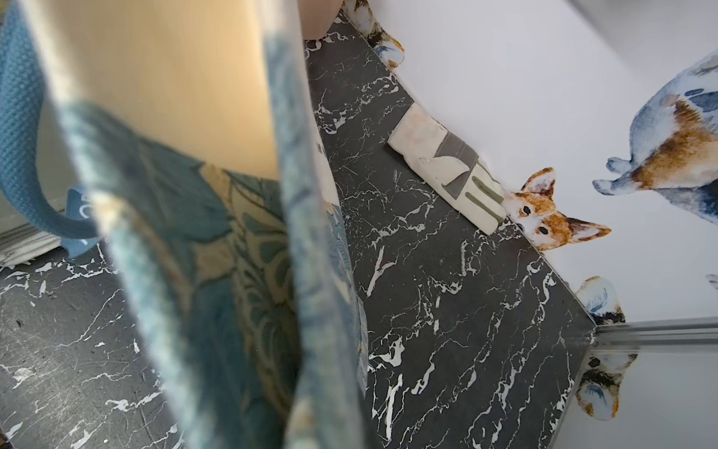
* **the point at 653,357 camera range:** 54 cm
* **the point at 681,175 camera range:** 44 cm
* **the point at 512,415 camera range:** 46 cm
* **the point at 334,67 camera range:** 55 cm
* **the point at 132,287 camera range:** 4 cm
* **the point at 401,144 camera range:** 54 cm
